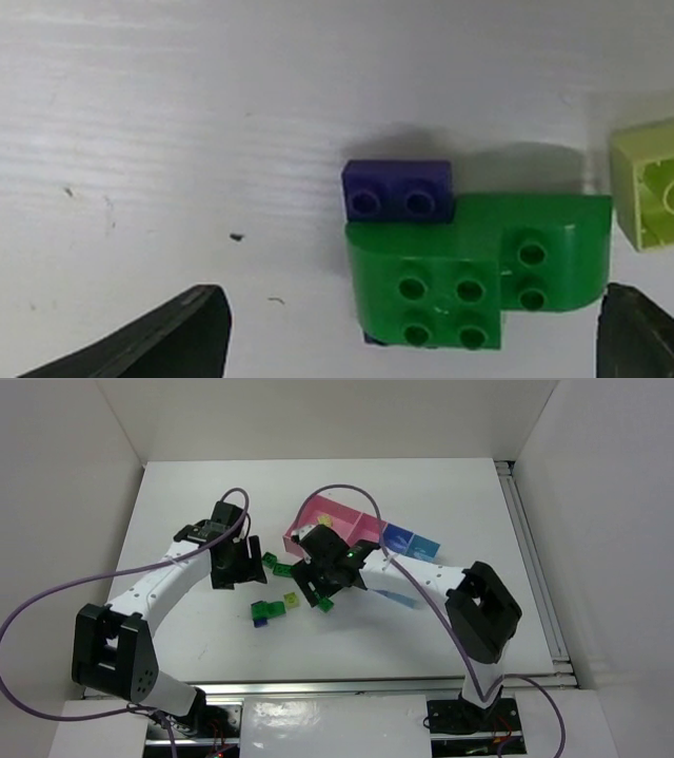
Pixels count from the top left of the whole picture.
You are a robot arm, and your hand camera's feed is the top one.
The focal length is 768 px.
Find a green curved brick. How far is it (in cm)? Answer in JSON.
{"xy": [474, 273], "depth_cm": 20.8}
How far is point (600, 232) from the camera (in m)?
0.230
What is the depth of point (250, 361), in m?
0.263
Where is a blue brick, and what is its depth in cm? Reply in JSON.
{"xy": [396, 194], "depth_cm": 22.2}
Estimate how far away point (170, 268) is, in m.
0.242
